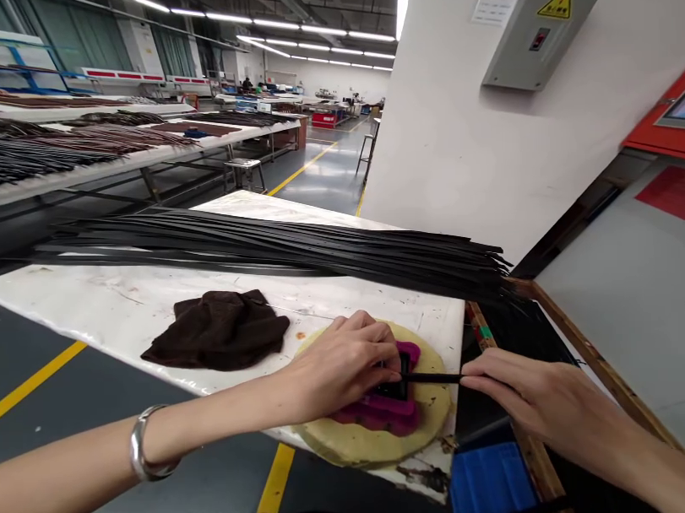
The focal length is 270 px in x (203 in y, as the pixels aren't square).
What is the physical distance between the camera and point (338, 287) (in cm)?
52.3

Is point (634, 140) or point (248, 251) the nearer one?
point (248, 251)

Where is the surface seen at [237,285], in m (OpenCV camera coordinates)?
(-0.188, 0.067, 0.505)

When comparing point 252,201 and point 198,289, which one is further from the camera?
point 252,201

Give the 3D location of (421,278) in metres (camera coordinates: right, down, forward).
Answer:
(0.159, 0.058, 0.548)

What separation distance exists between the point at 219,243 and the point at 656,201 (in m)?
1.462

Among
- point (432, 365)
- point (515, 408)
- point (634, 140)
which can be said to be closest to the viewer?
point (515, 408)

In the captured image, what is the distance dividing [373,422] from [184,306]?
35.0cm

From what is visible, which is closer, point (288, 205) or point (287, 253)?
point (287, 253)

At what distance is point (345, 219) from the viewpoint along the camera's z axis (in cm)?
76.6

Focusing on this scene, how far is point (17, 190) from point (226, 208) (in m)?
1.453

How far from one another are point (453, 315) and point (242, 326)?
0.352 m

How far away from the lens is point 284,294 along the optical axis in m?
0.497

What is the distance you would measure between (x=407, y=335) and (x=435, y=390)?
8.5 centimetres

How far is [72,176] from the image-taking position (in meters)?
1.579

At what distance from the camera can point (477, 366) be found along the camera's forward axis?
0.250 m

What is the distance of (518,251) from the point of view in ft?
4.133

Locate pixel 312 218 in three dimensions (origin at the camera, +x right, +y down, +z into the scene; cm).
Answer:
(-8.4, -14.3, 76.0)

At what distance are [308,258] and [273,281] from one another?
9.3cm

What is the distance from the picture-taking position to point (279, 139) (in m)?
4.439

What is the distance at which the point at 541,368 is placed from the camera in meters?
0.214

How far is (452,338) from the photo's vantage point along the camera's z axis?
45.0 centimetres

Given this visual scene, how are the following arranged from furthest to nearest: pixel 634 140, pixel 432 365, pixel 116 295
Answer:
pixel 634 140
pixel 116 295
pixel 432 365
